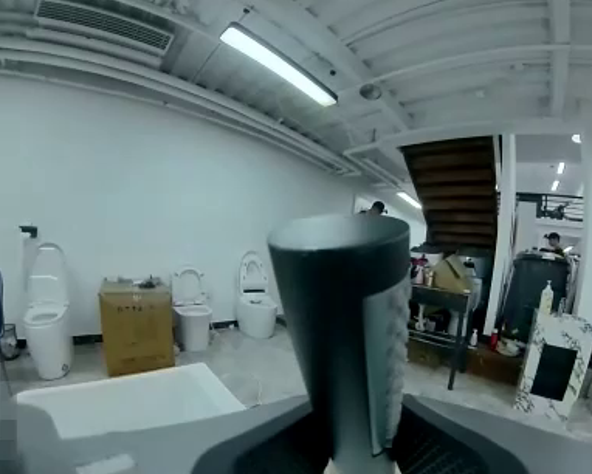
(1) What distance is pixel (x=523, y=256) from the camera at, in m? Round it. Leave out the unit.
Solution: 1.6
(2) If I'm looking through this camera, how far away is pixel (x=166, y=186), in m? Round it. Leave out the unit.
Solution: 2.7
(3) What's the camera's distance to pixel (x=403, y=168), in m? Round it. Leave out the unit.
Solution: 3.7
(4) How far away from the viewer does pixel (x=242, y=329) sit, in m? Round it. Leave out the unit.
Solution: 2.9
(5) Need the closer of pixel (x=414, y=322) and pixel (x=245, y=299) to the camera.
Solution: pixel (x=414, y=322)
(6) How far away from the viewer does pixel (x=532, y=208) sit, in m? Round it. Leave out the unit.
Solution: 2.3
